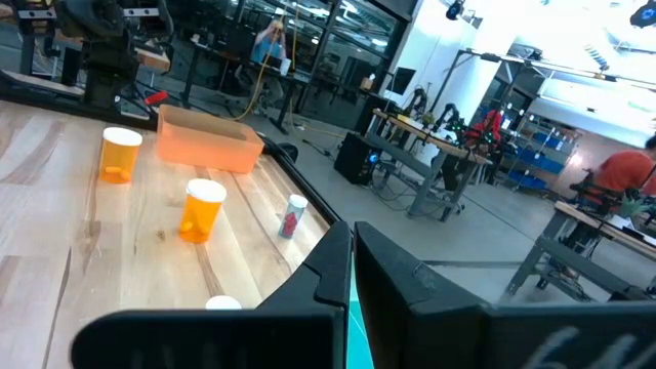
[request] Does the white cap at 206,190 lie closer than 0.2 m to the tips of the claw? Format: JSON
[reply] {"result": false}
